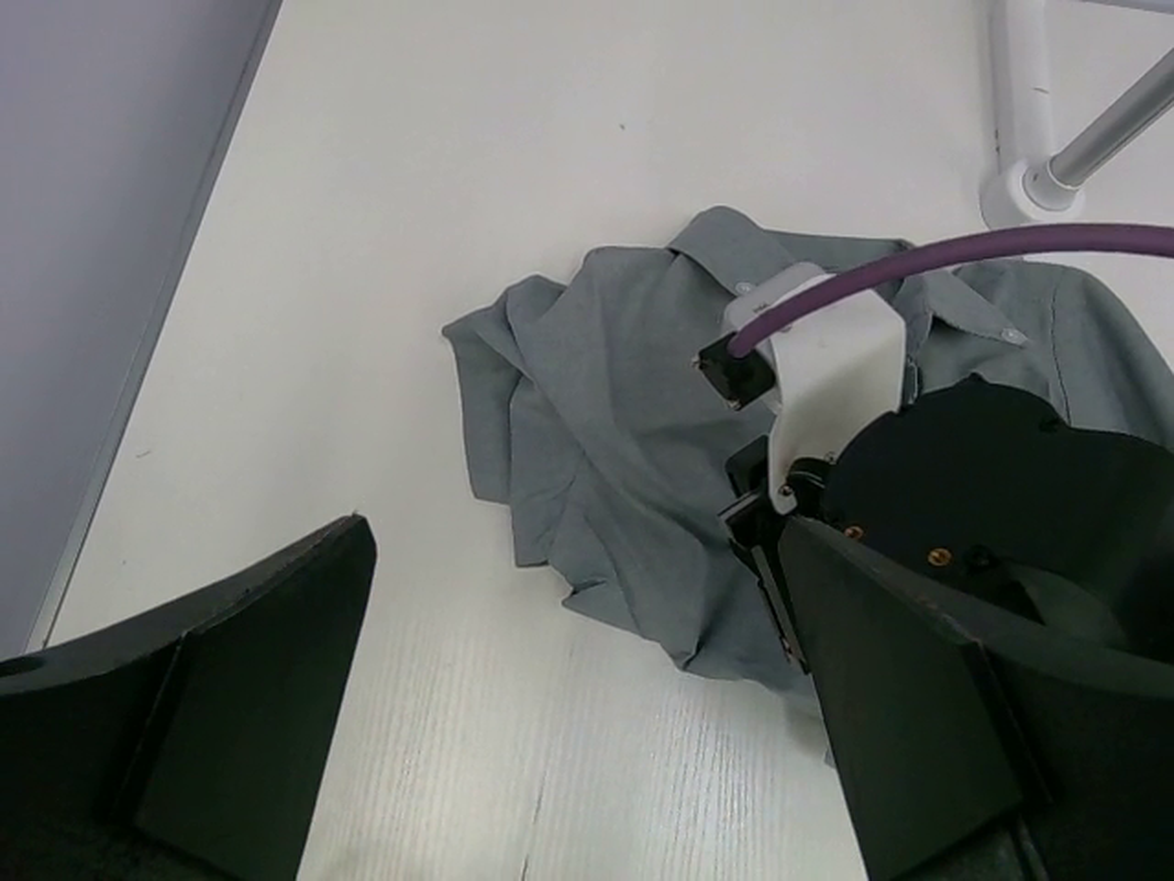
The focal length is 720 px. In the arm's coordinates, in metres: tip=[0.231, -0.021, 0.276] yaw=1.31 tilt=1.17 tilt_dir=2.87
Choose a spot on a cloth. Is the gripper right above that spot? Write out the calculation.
Cloth: pixel (606, 441)
Where the gripper would land: (567, 623)
Gap right in the image ≈ 0.018 m
Gap up in the image ≈ 0.089 m
Image right, in the arm's axes = (cos(yaw), sin(yaw)) = (cos(1.31), sin(1.31)) = (0.258, 0.966)
Image up, in the arm's axes = (-sin(yaw), cos(yaw)) = (-0.966, 0.258)
Move = gap right × image right + gap up × image up = 0.018 × (0.258, 0.966) + 0.089 × (-0.966, 0.258) = (-0.081, 0.040) m
Goal = tip + move = (0.231, -0.021) + (-0.081, 0.040) = (0.150, 0.019) m
Distance to move = √((-0.081)² + 0.040²) = 0.090 m
Lined up (within 0.02 m)? 0.090 ≥ 0.02, so no
